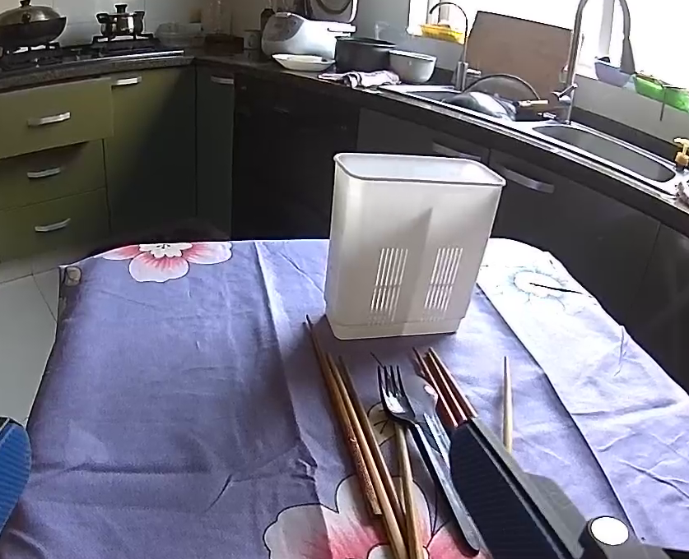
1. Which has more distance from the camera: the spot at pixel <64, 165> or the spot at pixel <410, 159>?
the spot at pixel <64, 165>
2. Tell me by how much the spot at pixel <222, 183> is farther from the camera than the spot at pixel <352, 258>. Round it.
151 cm
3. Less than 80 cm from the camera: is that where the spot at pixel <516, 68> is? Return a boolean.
false
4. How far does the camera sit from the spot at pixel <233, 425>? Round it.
36 cm
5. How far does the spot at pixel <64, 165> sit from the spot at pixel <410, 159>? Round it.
162 cm
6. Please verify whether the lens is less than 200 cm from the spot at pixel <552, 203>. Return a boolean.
true
